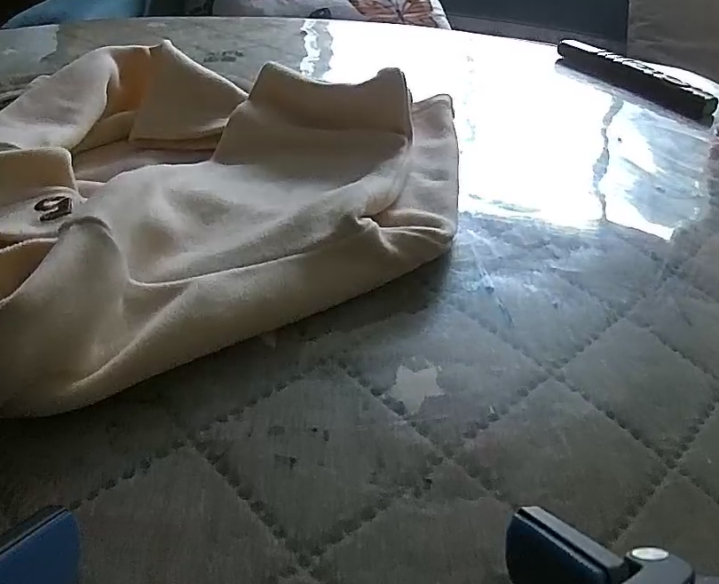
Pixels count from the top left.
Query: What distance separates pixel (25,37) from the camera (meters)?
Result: Around 0.575 m.
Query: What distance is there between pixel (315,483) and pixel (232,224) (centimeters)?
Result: About 11.5 cm, straight-line.
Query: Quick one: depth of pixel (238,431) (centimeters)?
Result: I'd say 19.0 cm.
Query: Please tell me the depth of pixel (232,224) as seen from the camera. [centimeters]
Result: About 25.2 cm.
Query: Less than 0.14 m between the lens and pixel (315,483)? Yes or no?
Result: No
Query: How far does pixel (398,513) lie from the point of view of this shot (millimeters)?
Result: I'd estimate 172 mm.
